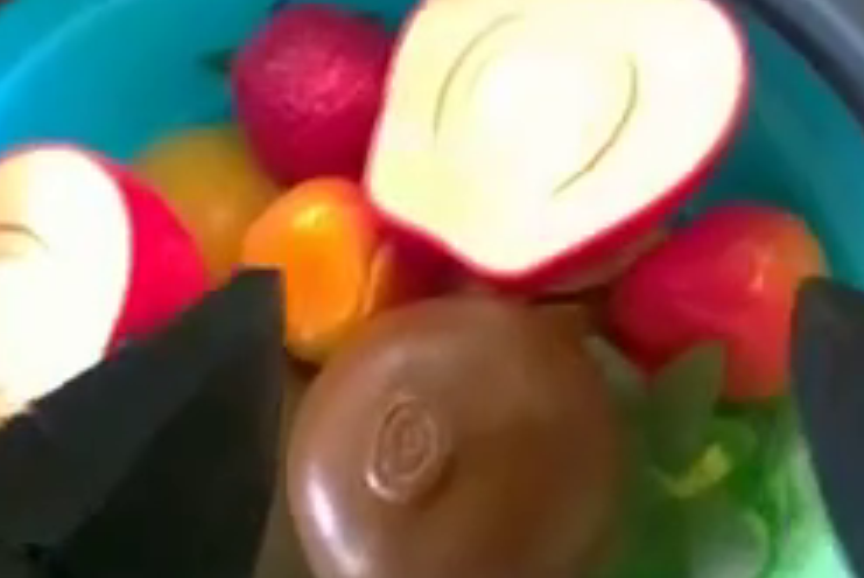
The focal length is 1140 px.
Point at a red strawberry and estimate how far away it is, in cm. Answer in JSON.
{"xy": [313, 54], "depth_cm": 19.4}
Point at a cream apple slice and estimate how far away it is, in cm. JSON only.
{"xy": [561, 106], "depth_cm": 17.5}
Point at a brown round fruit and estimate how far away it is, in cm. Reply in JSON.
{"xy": [452, 453], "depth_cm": 15.2}
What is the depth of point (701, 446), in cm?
17.2
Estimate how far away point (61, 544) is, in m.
0.061
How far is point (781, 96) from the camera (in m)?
0.182
